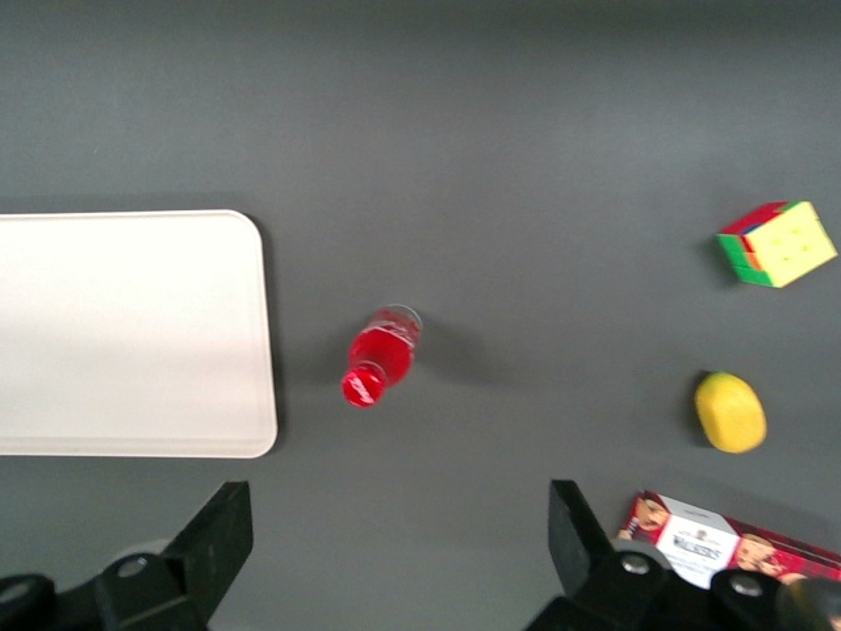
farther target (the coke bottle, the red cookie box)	red cookie box
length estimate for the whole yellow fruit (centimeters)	8.1
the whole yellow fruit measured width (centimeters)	5.6
